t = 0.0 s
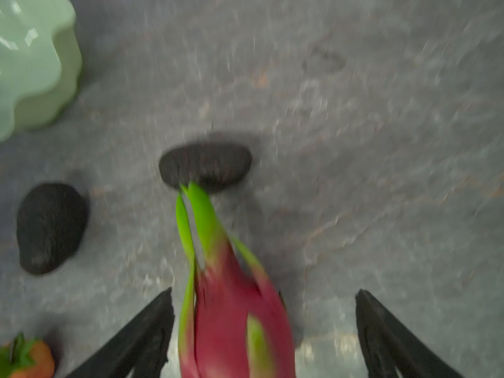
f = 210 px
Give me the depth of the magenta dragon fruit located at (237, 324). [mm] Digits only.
141
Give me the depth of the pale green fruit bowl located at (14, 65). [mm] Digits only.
326
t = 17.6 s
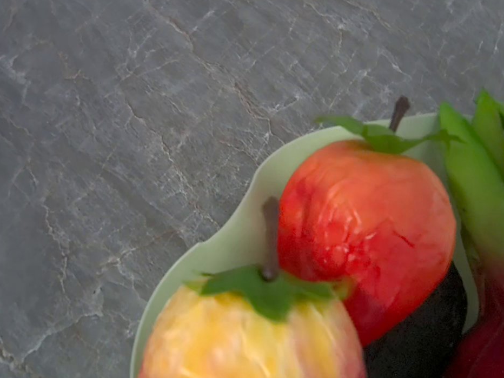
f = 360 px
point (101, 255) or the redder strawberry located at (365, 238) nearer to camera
redder strawberry located at (365, 238)
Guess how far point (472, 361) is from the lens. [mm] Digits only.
121
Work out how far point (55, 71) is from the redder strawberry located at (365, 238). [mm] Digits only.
208
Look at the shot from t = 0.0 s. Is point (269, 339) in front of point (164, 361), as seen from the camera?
Nope
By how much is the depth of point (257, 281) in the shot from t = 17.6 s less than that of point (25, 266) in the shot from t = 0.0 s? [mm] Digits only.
148
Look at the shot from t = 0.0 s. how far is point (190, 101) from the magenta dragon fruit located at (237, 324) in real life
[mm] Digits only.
232
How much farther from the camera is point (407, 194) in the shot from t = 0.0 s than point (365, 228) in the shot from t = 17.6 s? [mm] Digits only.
98
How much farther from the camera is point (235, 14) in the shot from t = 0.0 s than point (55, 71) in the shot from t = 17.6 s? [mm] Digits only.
49
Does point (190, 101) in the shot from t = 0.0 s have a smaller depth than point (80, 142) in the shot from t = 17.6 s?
Nope
